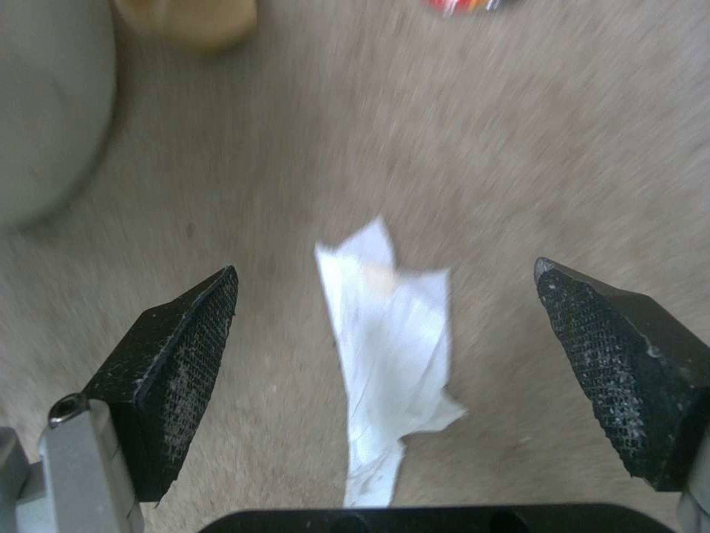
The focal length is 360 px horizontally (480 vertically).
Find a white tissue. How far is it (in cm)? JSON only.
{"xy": [388, 315], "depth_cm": 22.8}
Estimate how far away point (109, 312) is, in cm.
26.2
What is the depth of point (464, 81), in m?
0.255
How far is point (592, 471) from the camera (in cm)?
21.6
